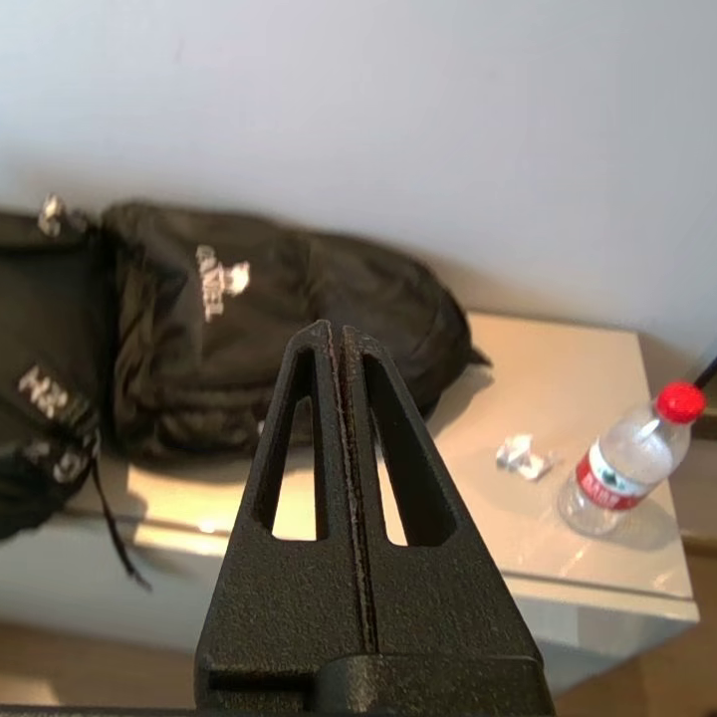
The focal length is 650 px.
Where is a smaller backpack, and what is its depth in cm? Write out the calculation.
Position in the image: (230, 277)
Edges: (119, 334), (462, 311)
Size in pixels = √((462 − 119)² + (334 − 311)²) = 344 px
True size ≈ 36.3 cm
Distance = focal length × true size ÷ size in pixels = 650 × 36.3 ÷ 344 = 68.6 cm
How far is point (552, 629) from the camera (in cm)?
64.6
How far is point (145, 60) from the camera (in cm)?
60.7
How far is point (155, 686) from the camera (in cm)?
105.0
